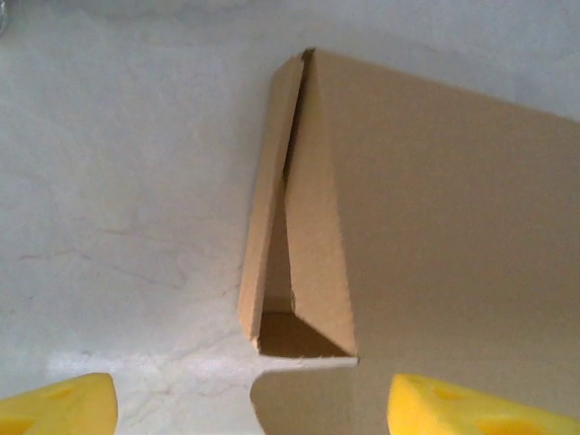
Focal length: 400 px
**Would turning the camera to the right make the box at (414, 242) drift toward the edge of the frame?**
no

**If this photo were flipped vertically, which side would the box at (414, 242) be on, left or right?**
right

